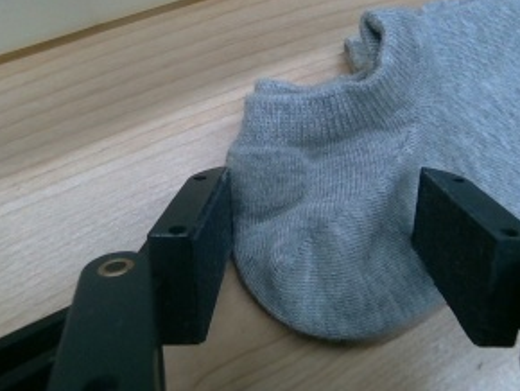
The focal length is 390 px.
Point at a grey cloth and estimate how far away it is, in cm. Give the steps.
Pixel: (504, 90)
Endpoints: (382, 9), (509, 209)
Size in the image = sqrt((509 - 382)**2 + (209 - 9)**2) = 237 px
Actual size ~ 7.1 cm
Distance = focal length * actual size / size in the image = 390 * 7.1 / 237 = 11.7 cm
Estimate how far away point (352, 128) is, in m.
0.106
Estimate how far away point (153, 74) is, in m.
0.130
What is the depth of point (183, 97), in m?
0.127
